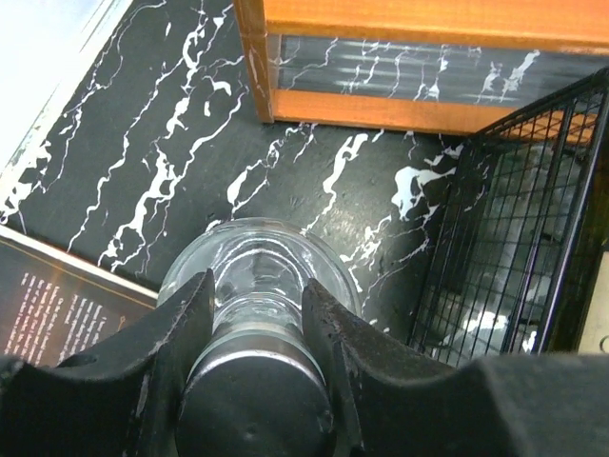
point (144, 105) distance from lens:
309 millimeters
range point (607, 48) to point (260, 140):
209 millimeters
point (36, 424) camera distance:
38 millimeters
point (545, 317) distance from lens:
174 millimeters
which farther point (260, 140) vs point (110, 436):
point (260, 140)
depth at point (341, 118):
296 millimeters
